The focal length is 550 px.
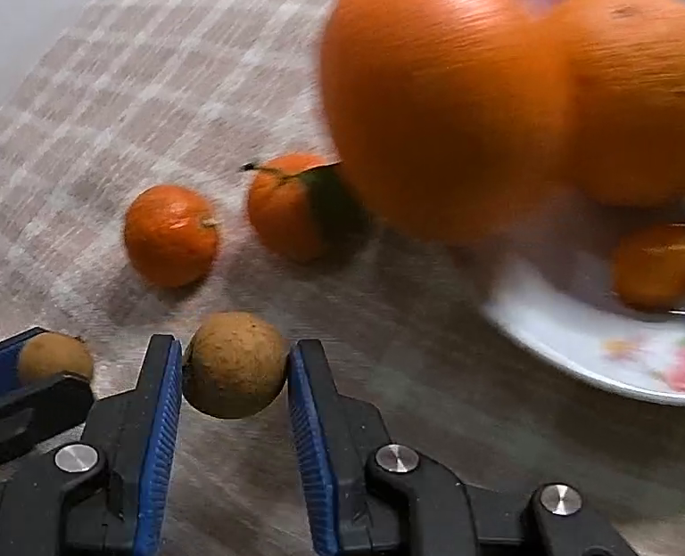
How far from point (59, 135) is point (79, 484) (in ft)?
0.90

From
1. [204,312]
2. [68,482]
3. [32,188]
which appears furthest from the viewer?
[32,188]

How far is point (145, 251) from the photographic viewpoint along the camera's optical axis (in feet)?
0.63

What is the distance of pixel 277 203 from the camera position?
18.0 centimetres

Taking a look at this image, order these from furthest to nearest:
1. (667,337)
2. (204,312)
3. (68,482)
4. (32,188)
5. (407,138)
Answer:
(32,188)
(204,312)
(667,337)
(407,138)
(68,482)

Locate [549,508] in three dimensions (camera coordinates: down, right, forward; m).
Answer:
(0.036, 0.033, 0.076)

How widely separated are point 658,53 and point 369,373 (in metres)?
0.13

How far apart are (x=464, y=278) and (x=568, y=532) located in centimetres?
8.8

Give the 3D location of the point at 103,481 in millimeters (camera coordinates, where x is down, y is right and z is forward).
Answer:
(32, -35, 75)

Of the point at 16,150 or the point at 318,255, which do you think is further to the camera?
the point at 16,150

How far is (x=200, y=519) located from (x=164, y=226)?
4.09 inches

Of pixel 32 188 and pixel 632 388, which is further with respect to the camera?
pixel 32 188

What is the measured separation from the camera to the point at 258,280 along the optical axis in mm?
204

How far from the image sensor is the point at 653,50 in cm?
12.3

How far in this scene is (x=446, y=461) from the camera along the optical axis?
156 mm

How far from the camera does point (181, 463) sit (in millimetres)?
174

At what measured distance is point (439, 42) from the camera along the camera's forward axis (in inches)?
4.16

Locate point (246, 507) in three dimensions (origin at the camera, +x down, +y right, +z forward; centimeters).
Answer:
(7.3, -2.7, 16.2)

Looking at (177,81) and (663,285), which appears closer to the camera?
(663,285)

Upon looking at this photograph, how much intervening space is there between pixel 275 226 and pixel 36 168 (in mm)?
183

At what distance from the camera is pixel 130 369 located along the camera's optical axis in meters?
0.20

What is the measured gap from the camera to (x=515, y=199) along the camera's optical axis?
119 millimetres
